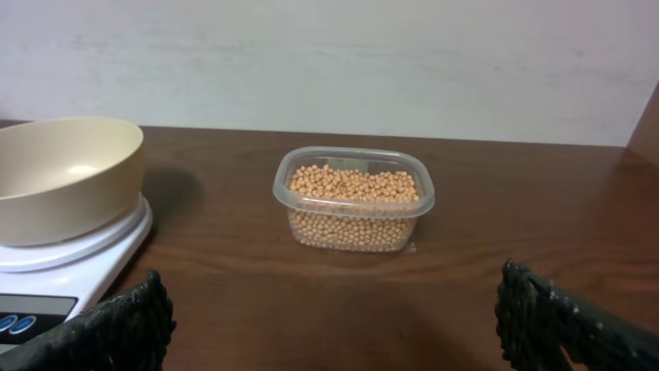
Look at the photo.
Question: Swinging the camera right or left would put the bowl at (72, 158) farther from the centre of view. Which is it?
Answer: right

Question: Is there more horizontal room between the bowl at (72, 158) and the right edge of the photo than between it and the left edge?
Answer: yes

